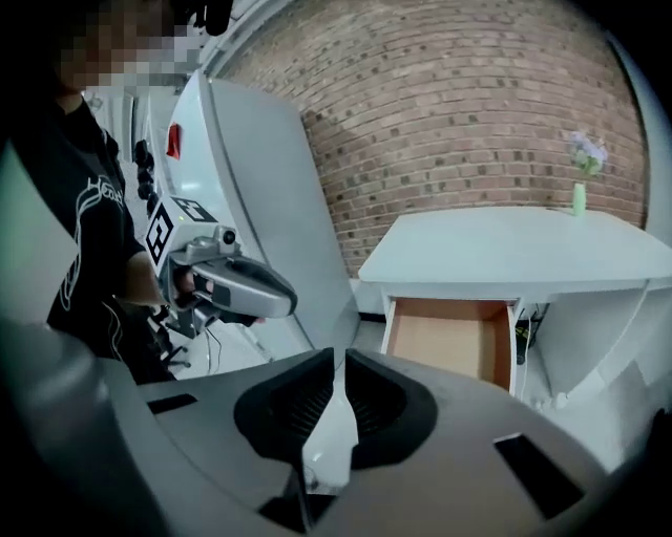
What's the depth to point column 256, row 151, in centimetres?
49.5

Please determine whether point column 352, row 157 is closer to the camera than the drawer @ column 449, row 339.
No

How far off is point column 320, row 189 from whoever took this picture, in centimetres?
86.1

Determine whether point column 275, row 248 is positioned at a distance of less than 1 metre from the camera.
Yes

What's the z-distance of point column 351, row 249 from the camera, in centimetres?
106.0

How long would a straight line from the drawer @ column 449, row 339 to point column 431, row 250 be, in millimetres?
269

